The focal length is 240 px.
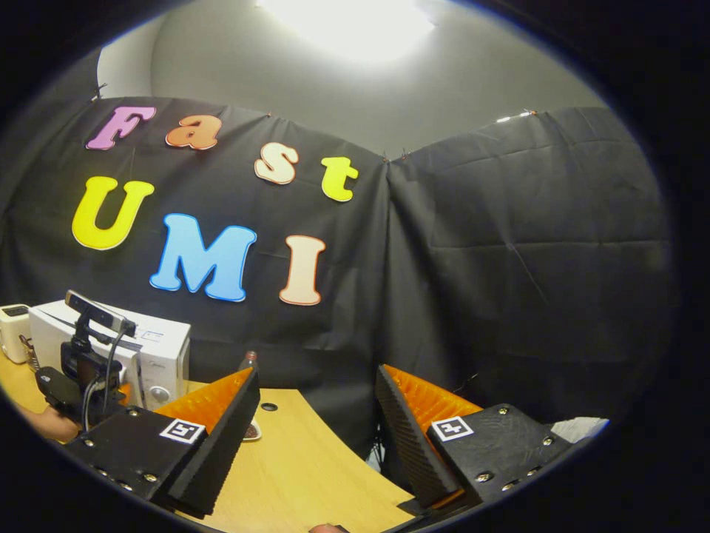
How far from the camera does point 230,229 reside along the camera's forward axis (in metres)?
0.768

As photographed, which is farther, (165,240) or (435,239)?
(435,239)

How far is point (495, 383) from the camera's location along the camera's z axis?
1.909 ft

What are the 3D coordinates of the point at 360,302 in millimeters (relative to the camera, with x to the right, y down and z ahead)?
(26, 171, 994)

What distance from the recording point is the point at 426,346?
0.790 metres

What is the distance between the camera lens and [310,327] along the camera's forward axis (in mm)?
907

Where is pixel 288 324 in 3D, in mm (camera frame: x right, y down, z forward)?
(-248, 253, 857)

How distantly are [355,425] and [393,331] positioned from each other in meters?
0.535

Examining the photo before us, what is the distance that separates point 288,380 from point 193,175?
0.984m

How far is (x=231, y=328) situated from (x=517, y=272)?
0.967m

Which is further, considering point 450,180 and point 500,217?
point 450,180

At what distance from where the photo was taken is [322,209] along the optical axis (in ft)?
3.287

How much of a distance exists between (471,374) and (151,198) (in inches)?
51.80

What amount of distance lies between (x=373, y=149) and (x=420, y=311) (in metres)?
1.179

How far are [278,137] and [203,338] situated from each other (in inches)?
40.06

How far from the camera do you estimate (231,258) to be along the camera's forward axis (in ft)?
2.510

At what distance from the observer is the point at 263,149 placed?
2.818ft

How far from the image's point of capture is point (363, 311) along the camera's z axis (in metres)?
0.985

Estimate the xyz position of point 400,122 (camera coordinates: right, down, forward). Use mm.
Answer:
(420, -1301, 1573)

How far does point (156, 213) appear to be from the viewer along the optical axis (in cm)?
60.2

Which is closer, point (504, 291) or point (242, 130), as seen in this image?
point (504, 291)
